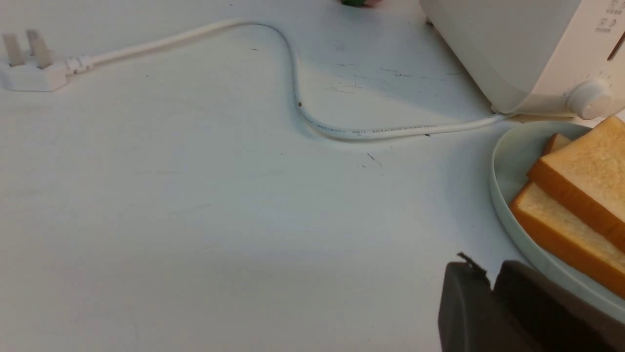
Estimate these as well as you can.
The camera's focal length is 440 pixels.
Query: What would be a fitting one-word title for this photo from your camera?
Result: Breakfast
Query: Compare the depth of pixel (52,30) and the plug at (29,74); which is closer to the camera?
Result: The plug at (29,74).
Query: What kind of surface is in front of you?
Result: It is a smooth, pale tabletop with a few small dark marks.
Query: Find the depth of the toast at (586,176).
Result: 0.283 m.
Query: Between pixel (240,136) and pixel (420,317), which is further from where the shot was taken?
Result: Pixel (240,136).
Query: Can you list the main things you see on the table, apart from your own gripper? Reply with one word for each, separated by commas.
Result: plug, cord, appliance, plate, bread
